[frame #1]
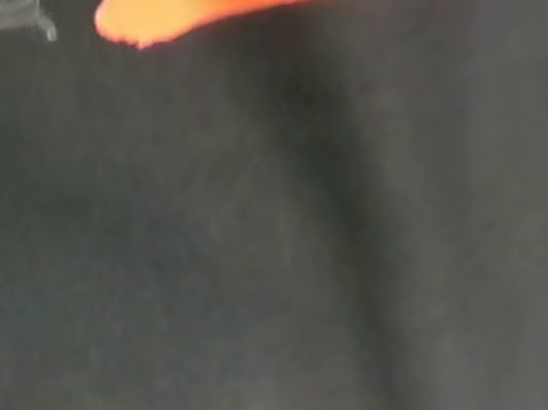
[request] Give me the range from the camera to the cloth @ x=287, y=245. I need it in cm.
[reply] 16.8
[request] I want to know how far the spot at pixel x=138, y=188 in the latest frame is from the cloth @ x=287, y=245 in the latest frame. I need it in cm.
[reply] 2.7
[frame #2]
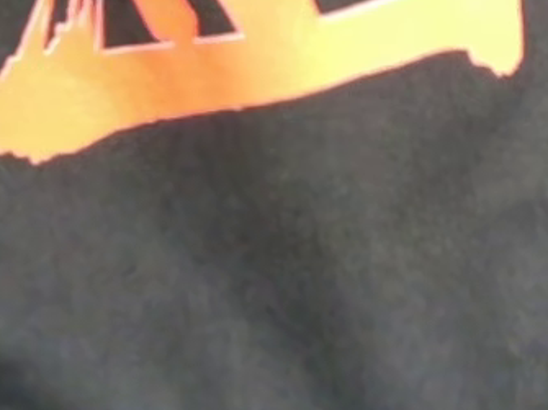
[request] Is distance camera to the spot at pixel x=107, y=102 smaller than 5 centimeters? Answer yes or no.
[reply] No.
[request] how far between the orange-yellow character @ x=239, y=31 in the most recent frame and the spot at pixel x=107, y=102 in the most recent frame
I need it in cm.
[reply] 1.7
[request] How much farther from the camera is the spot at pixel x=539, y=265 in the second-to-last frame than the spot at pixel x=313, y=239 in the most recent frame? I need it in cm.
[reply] 6.1
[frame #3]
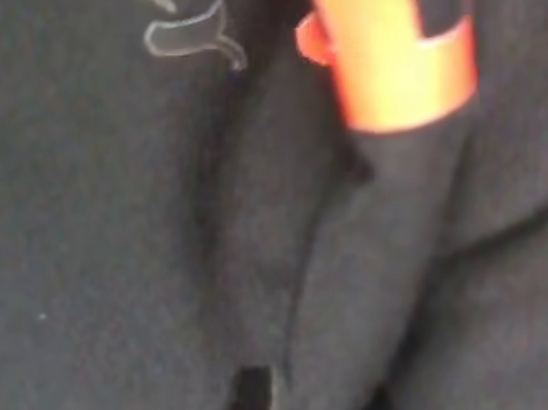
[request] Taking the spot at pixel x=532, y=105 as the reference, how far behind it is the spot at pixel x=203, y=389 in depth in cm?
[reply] 2.0
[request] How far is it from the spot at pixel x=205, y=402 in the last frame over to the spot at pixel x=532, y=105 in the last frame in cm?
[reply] 5.6
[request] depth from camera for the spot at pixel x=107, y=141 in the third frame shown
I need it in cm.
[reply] 11.7
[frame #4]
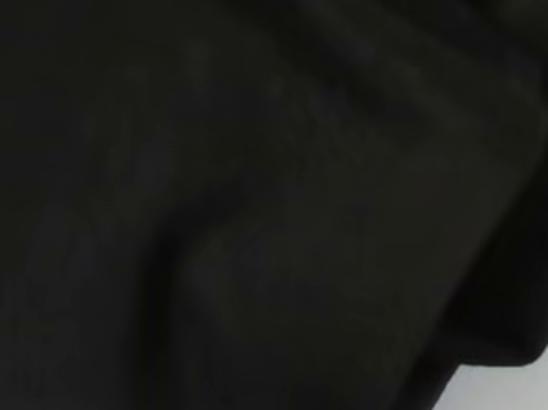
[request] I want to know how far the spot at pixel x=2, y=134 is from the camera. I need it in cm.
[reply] 20.3
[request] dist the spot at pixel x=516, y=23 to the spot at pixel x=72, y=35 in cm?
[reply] 9.3
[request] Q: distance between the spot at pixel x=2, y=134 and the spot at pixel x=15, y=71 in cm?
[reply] 1.4
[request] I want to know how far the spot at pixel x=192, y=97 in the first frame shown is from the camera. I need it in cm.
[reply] 15.9
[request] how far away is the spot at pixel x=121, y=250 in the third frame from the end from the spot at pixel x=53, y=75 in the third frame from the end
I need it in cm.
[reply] 2.2
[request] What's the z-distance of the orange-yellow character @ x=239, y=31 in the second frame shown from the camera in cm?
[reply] 10.5
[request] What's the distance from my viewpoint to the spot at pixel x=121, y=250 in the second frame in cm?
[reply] 11.4
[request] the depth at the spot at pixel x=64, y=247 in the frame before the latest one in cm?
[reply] 12.3
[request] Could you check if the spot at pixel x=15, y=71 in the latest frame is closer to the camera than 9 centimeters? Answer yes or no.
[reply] No.
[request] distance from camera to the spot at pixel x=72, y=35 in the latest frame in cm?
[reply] 19.8
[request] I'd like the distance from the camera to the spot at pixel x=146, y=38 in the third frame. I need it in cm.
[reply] 11.2
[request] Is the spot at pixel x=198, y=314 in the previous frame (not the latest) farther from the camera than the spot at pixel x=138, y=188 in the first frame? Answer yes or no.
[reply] No.
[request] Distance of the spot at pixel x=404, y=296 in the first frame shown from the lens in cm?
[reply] 17.3
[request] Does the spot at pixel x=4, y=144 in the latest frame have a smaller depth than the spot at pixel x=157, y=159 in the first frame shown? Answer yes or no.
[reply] No.
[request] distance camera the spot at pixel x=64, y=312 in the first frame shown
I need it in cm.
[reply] 16.9
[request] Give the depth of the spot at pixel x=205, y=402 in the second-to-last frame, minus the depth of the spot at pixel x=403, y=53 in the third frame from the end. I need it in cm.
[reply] 2.2
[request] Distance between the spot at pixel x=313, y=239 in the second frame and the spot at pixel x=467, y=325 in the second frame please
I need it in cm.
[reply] 2.2
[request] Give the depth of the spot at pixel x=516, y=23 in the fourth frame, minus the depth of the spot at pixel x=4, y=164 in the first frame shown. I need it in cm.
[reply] 4.9
